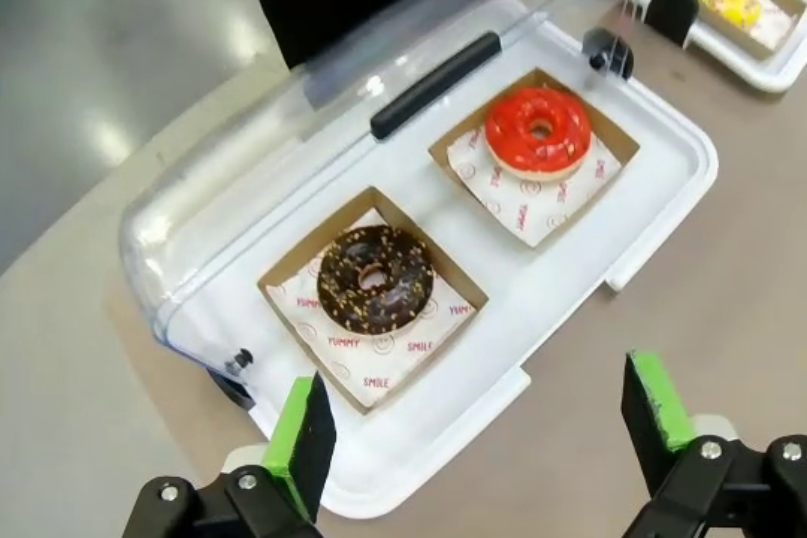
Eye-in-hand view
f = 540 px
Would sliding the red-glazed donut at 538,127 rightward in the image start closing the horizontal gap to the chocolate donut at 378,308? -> no
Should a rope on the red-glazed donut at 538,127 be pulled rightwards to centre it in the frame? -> no
